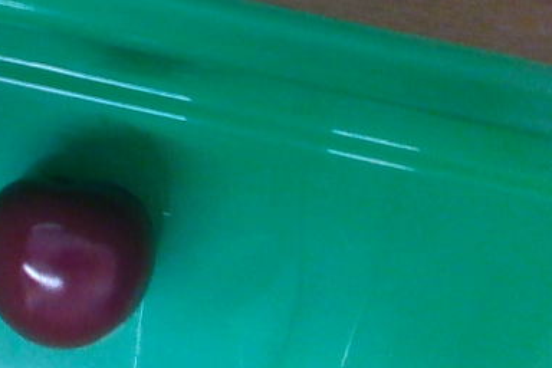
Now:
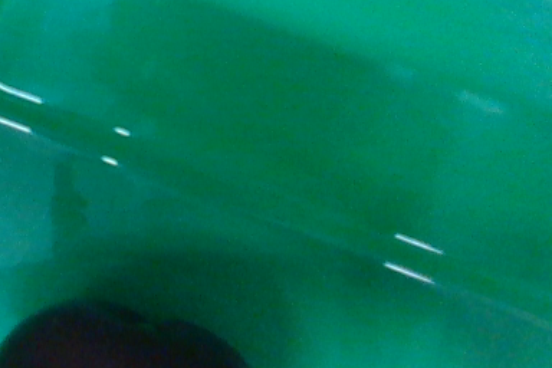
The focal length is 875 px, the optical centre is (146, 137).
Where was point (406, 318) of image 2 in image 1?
[245, 160]
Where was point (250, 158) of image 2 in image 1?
[133, 74]
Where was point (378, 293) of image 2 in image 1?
[226, 148]
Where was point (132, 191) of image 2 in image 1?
[61, 106]
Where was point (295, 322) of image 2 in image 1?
[177, 174]
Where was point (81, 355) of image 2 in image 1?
[34, 206]
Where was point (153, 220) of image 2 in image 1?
[77, 123]
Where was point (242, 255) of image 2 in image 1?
[137, 136]
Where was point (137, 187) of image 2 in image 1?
[64, 103]
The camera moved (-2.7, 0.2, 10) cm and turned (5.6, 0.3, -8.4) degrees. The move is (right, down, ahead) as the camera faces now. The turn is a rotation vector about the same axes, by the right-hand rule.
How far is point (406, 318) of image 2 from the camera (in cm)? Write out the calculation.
In image 1: (245, 160)
Lens distortion: small
With the camera's turn undone = (245, 160) rotated by (-5.6, -0.3, 8.4) degrees = (230, 260)
Parallax in x = 230 - 406 = -176 px
Pixels from centre = 230 - 146 = 84 px
Depth = (focal length · move right - pixels from centre · move ahead) / parallax = (875 · (-2.7) - 84 · 10) / (-176) = (-2362.5 - 840) / (-176) = -3202.5 / (-176) = 18.2 cm
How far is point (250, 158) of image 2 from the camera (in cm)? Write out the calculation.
In image 1: (133, 74)
Lens distortion: small
With the camera's turn undone = (133, 74) rotated by (-5.6, -0.3, 8.4) degrees = (132, 158)
Parallax in x = 132 - 250 = -118 px
Pixels from centre = 132 - 146 = -14 px
Depth = (focal length · move right - pixels from centre · move ahead) / parallax = (875 · (-2.7) - (-14) · 10) / (-118) = (-2362.5 - (-140)) / (-118) = -2222.5 / (-118) = 18.8 cm
